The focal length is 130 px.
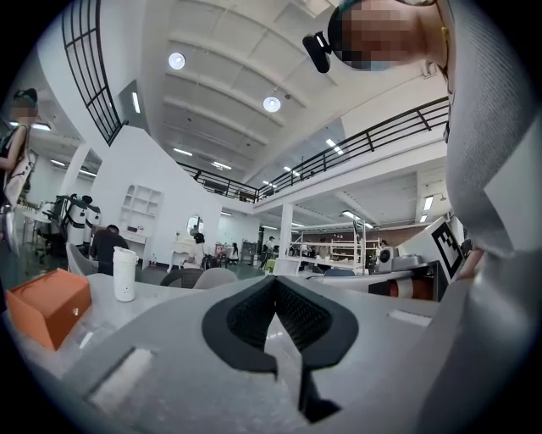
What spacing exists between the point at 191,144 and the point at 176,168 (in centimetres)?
481.4

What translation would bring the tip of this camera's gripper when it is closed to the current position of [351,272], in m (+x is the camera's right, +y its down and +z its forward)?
(0.808, 0.580, 1.028)

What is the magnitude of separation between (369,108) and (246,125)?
5157 mm

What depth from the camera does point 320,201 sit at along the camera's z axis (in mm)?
4269

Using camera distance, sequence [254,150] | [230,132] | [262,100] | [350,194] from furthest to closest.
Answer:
[254,150] → [230,132] → [262,100] → [350,194]

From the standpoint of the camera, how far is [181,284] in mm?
983

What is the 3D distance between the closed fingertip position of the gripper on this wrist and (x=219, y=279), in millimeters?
972

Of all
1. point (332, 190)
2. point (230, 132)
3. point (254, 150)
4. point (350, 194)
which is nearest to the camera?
point (332, 190)

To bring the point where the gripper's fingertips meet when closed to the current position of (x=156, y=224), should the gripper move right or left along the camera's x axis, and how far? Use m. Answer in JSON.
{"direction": "left", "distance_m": 2.977}

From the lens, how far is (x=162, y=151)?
276.9cm

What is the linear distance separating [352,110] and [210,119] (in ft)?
19.246

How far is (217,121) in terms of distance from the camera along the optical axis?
4.922 meters

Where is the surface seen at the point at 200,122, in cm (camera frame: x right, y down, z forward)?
(-358.4, -437.8, 498.6)

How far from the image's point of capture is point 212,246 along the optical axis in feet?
11.187

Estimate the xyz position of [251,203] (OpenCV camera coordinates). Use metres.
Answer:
(-1.071, -0.385, 6.014)

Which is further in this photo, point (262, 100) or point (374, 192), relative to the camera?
point (262, 100)

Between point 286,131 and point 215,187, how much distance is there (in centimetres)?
407.9

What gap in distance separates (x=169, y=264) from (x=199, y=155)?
689.6 centimetres

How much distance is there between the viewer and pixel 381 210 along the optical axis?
4.011 metres

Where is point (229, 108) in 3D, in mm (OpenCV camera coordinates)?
(-1918, -4530, 4555)

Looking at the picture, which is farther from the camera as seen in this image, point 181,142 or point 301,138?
point 181,142

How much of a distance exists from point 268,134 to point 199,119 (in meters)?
3.522

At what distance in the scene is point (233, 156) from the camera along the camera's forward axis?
7.476m

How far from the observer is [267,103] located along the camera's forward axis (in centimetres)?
314.0

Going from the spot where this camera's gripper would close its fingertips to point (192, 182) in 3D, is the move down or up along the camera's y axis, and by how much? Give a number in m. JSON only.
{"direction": "up", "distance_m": 0.899}

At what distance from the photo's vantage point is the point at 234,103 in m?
4.333

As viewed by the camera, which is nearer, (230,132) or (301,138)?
(301,138)
